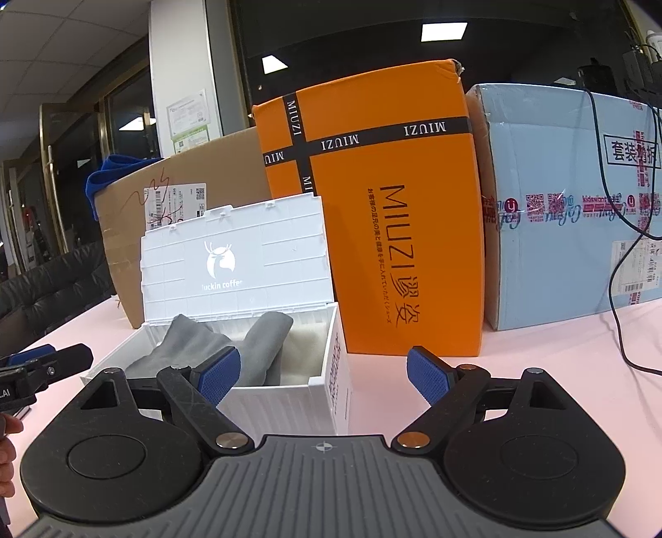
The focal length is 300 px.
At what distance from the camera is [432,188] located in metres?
0.247

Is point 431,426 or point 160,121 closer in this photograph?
point 431,426

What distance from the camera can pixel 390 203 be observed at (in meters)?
0.267

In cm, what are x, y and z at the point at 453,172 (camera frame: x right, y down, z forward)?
(11.2, -8.8, 23.4)

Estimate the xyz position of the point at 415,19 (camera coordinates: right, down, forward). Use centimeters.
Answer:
(102.9, -281.2, 237.4)

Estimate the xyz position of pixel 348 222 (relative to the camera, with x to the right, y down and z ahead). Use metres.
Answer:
(0.026, -0.052, 0.289)

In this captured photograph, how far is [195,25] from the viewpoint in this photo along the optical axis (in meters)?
1.353

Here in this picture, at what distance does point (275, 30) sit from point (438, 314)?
329.5 centimetres

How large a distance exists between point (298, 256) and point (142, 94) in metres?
3.205

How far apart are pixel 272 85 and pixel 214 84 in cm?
202.6

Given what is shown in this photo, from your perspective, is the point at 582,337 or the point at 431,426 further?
the point at 582,337

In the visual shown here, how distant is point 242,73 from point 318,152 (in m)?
2.084

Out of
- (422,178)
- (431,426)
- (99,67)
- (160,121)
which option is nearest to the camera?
(431,426)

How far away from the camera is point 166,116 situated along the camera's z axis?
1.609m

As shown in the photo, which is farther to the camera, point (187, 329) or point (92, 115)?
point (92, 115)

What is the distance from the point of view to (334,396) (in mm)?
191

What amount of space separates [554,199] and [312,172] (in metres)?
0.264

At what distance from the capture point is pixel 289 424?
0.568 ft

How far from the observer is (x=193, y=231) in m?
0.292

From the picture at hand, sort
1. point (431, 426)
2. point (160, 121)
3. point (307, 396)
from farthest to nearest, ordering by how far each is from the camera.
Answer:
point (160, 121) → point (307, 396) → point (431, 426)

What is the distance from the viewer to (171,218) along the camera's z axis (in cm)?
42.5

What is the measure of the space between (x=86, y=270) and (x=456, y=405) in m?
2.337

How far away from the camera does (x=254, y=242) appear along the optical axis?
10.98 inches
